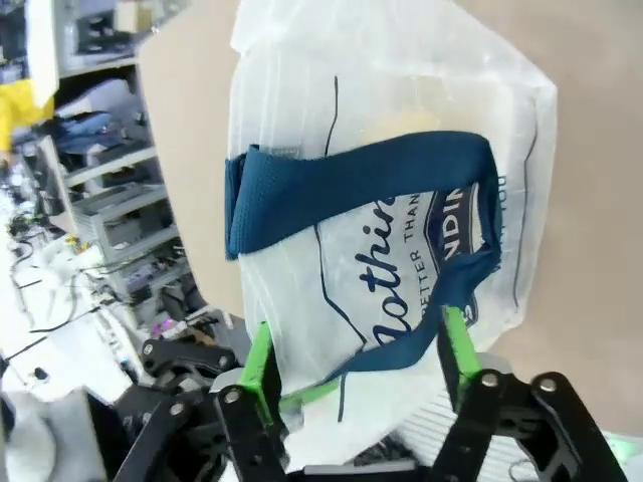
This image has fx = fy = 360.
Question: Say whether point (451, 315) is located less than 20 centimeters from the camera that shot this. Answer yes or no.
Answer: yes

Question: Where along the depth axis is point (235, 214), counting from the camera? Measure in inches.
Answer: around 4.8 inches

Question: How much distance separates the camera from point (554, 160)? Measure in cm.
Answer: around 27.4 centimeters

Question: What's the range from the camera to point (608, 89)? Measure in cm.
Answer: around 22.0 centimeters

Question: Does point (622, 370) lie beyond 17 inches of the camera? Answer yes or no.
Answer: no

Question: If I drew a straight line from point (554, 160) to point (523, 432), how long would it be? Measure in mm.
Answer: around 269 millimeters

